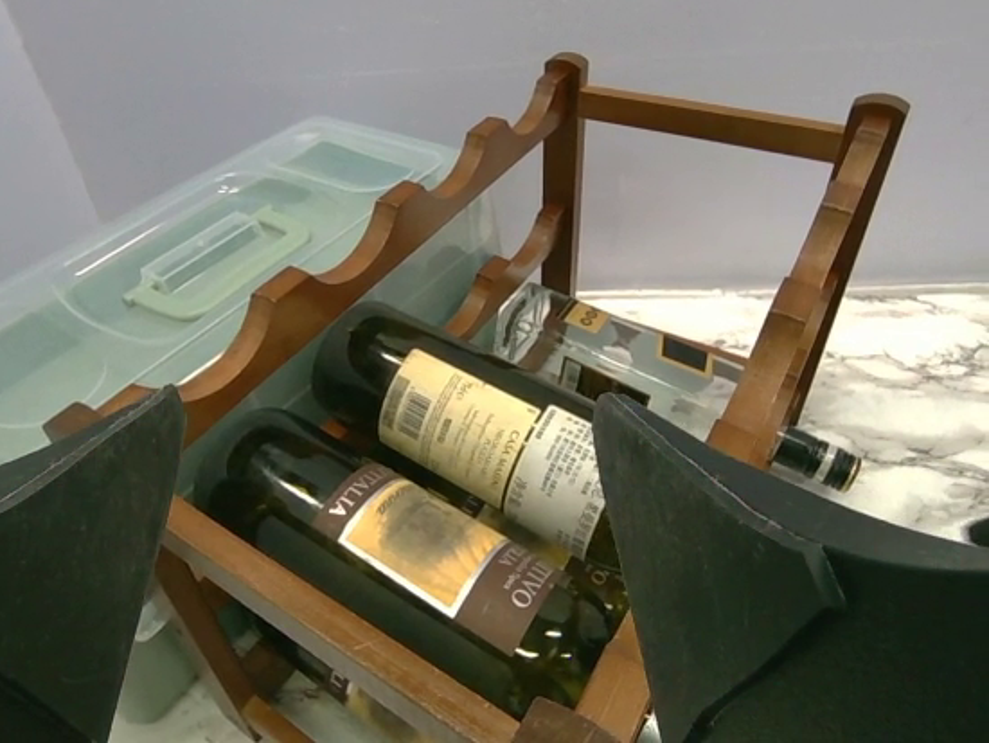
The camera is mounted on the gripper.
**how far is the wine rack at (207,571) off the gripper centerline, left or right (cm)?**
left 6.7cm

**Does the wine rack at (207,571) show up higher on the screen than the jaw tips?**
no

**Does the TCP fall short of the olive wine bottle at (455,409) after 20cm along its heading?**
no

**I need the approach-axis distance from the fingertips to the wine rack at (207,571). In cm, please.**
0.8cm

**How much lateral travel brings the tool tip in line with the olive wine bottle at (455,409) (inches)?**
right 1.0in

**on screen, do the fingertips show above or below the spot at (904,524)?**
above

